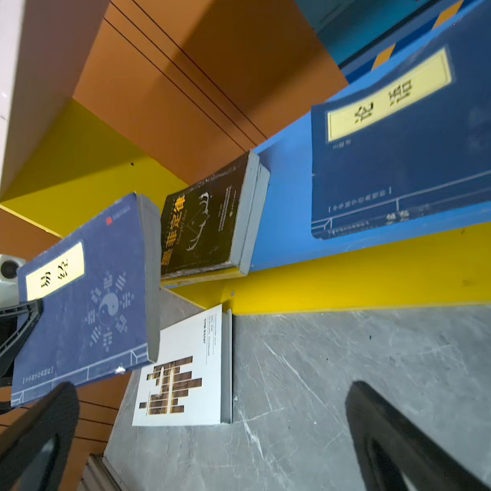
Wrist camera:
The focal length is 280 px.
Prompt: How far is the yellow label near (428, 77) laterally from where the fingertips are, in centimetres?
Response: Close to 16.6 centimetres to the right.

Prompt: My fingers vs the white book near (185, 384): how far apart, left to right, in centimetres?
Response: Estimate: 4.1 centimetres to the left.

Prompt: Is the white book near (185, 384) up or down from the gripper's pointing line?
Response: It's down in the gripper's frame.

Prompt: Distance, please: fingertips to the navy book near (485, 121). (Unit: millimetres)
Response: Estimated at 215 millimetres.

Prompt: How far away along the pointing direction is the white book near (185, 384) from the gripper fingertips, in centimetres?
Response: 26.8 centimetres or so.

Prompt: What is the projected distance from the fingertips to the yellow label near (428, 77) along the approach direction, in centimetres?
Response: That'd be 17.0 centimetres.

